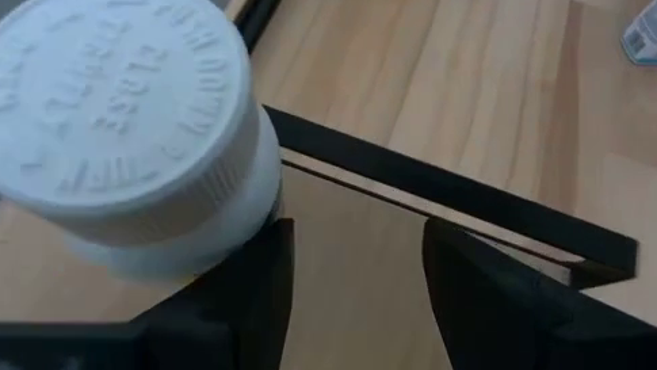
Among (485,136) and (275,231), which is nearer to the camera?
(275,231)

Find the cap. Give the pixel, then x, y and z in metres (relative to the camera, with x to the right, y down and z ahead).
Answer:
(114, 95), at (-0.033, -0.014, 0.066)

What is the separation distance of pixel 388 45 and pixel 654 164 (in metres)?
0.233

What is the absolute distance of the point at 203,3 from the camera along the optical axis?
0.241ft

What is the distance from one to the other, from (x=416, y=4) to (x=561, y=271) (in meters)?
0.307

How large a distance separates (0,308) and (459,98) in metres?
0.322

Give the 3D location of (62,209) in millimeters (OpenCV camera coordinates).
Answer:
(-37, 3, 60)

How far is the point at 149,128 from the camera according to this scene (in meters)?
0.065

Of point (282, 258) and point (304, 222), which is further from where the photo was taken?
point (304, 222)

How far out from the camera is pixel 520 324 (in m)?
0.066

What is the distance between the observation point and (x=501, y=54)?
375 millimetres

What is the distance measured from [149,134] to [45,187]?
0.016m

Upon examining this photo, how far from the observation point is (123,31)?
7.0 cm

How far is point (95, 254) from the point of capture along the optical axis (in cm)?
8.1

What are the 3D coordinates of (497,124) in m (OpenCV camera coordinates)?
(0.135, -0.049, 0.349)

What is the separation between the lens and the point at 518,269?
79 millimetres

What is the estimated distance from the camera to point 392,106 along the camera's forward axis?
34.9 cm

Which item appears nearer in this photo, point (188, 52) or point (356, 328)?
point (188, 52)
